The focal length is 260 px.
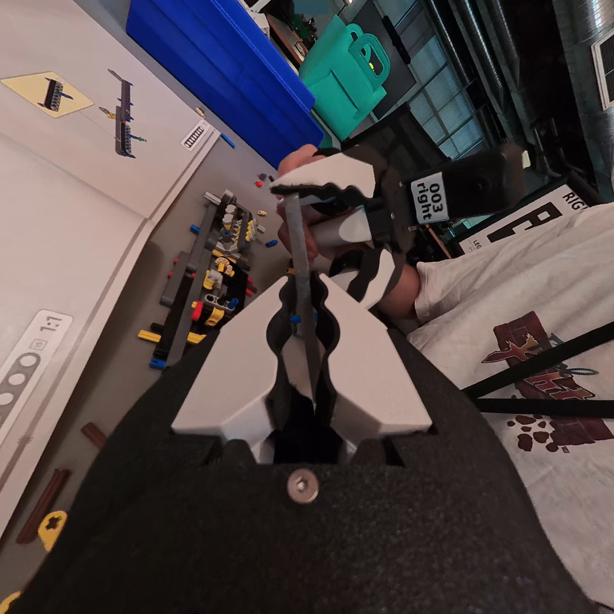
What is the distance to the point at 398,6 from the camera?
4.953 meters

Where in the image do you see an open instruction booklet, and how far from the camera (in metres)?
(83,166), 0.190 metres

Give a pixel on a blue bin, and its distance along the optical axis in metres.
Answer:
[226,66], 0.354 metres

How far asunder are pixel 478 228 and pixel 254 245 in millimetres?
753

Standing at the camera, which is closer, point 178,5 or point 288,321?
point 288,321

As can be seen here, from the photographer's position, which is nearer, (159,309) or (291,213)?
(291,213)

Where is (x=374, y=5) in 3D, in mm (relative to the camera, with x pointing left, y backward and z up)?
(-1243, -4755, 5564)

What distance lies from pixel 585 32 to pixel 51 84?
4.320 meters

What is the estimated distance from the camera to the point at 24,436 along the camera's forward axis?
0.106 metres

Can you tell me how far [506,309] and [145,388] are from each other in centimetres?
39.8

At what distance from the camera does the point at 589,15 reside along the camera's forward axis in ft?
7.645

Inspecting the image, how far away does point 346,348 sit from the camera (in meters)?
0.088

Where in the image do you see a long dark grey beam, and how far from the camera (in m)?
[300,246], 0.135 m

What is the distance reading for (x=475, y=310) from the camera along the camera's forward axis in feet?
1.162

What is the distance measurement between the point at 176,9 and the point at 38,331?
1.376 feet

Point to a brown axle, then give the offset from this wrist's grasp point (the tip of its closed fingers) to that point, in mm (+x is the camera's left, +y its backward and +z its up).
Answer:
[43, 505], offset (106, 49, -94)

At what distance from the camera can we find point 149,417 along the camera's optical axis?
0.066 m

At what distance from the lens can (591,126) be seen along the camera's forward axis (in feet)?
9.986

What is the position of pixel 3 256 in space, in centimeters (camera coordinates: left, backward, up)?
(14.6, -12.4, 2.4)

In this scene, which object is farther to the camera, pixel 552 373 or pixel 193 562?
pixel 552 373

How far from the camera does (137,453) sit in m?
0.058
